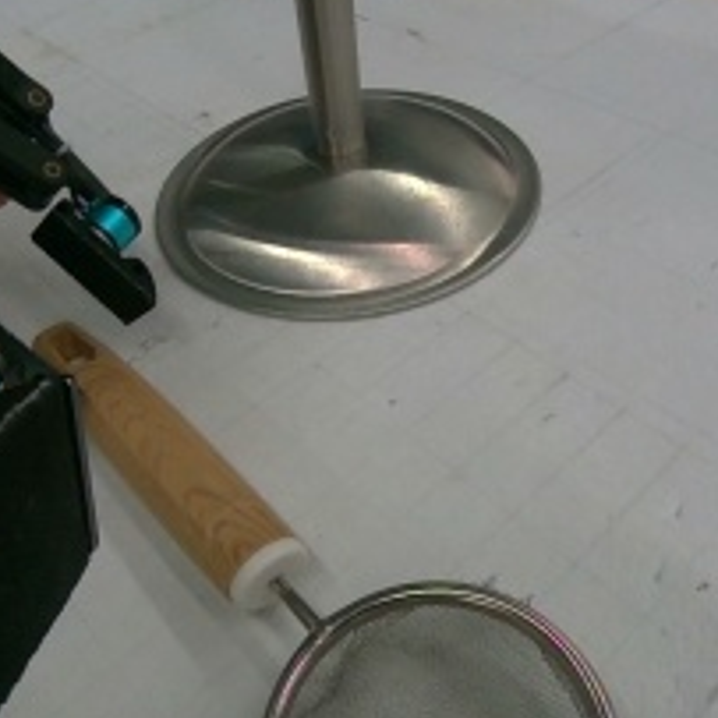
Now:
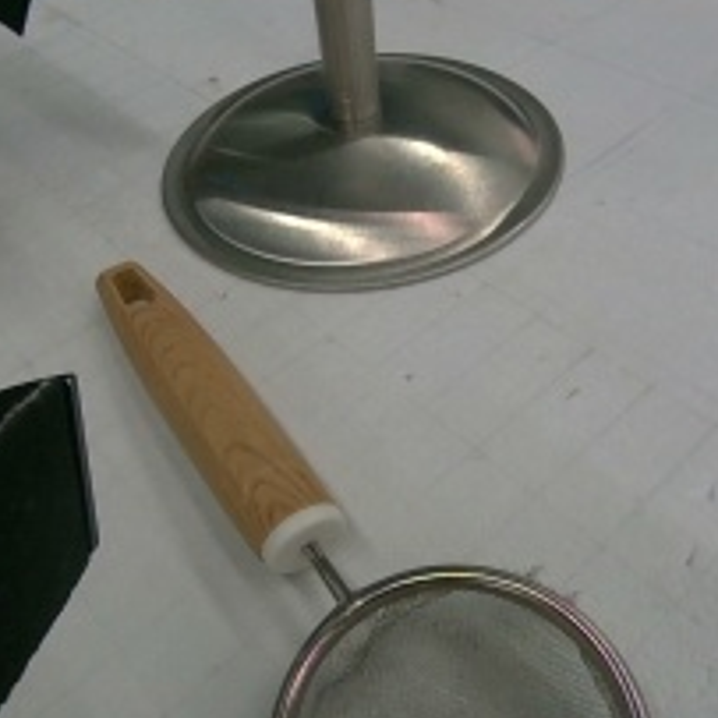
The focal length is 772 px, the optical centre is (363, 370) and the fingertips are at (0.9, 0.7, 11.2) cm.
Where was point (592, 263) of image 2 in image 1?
[568, 292]
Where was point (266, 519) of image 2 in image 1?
[232, 558]
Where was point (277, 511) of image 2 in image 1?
[242, 549]
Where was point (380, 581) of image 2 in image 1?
[359, 601]
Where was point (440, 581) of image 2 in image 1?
[418, 599]
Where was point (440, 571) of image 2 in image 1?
[418, 588]
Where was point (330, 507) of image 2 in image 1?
[294, 541]
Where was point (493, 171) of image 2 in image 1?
[474, 203]
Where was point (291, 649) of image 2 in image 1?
[266, 678]
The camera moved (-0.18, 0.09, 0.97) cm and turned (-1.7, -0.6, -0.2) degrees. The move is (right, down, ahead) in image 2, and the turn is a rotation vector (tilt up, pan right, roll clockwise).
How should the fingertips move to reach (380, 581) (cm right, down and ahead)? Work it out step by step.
Match in image 1: (359, 601)
Lens distortion: small, but there's too little parallax to triangulate reliably
Estimated depth ≈ 16.8 cm
Right of the camera = (x - centre x) · depth / focal length = (380 - 363) · 16.8 / 772 = 0.4 cm
Down from the camera = (y - centre y) · depth / focal length = (581 - 370) · 16.8 / 772 = 4.6 cm
Offset = (right, down, depth) - fingertips = (0.4, 4.6, 16.8) - (0.9, 0.7, 11.2) = (-0.5, 3.9, 5.6) cm
Would closing now pinch that exact spot? no
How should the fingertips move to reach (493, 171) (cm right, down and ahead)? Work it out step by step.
Match in image 1: (474, 203)
Lens distortion: small
Corrected for the turn = (474, 203) rotated by (1.7, 0.6, 0.2) degrees = (484, 179)
Disparity in x = 484 - 493 = -9 px, too small to triangulate
Estimated depth ≈ 26.8 cm
Right of the camera = (x - centre x) · depth / focal length = (493 - 363) · 26.8 / 772 = 4.5 cm
Down from the camera = (y - centre y) · depth / focal length = (171 - 370) · 26.8 / 772 = -6.9 cm
Offset = (right, down, depth) - fingertips = (4.5, -6.9, 26.8) - (0.9, 0.7, 11.2) = (3.6, -7.6, 15.6) cm
Would closing now pinch that exact spot? no
